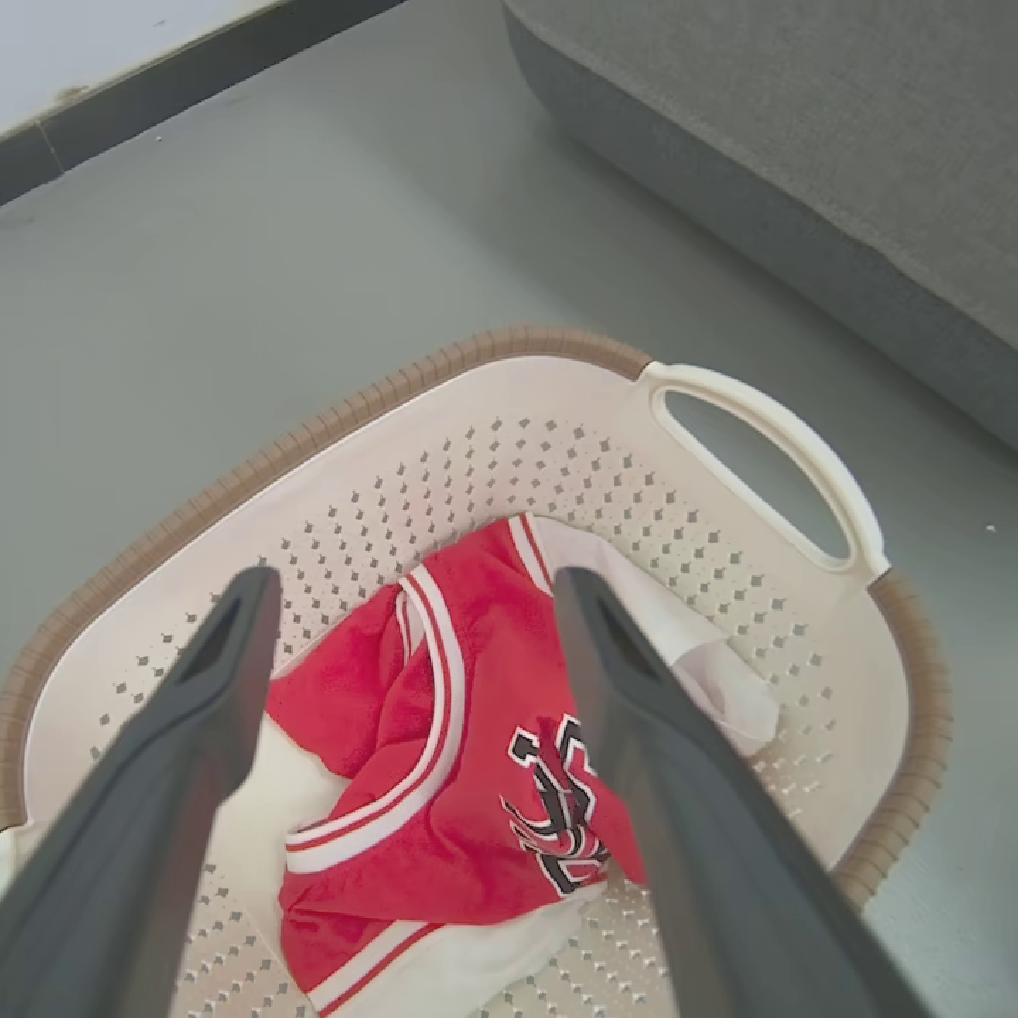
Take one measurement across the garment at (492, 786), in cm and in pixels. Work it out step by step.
Real size ≈ 18.5 cm
Opposite edges: (350, 614), (584, 899)
Apparent size = √((584 - 350)² + (899 - 614)²) = 369 px
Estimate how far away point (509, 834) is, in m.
0.303
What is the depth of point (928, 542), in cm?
44.6
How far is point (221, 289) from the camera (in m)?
0.543
